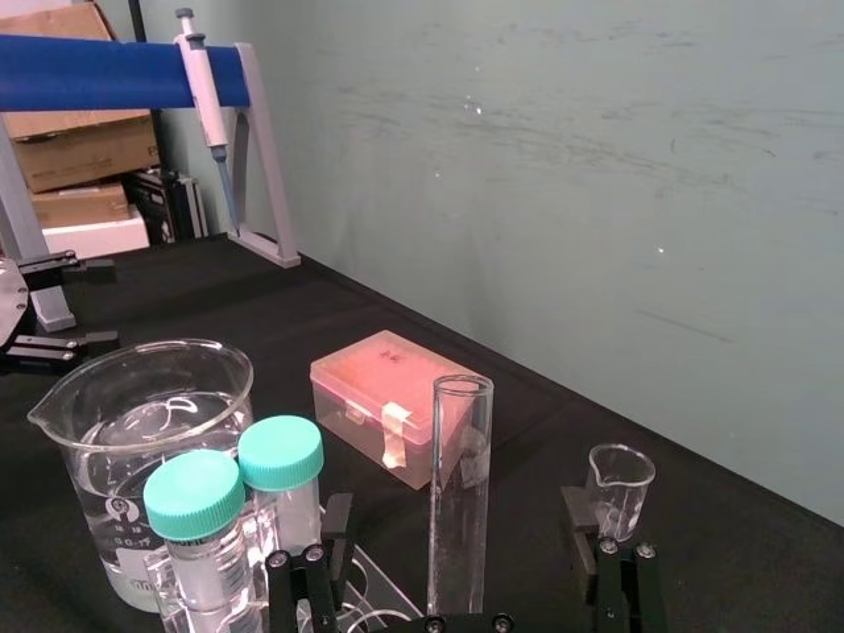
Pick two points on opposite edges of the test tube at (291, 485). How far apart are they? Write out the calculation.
Real size ≈ 2.8 cm
Endpoints: (248, 485), (317, 485)
Size in the image = 317 - 248 = 69 px
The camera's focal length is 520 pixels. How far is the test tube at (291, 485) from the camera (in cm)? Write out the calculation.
Depth = focal length * real size / size in the image = 520 * 2.8 / 69 = 21.1 cm
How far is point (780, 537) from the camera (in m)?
0.336
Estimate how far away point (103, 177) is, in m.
1.669
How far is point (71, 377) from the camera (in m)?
0.261
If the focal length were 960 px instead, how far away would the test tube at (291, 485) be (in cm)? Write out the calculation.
Depth = focal length * real size / size in the image = 960 * 2.8 / 69 = 39.0 cm
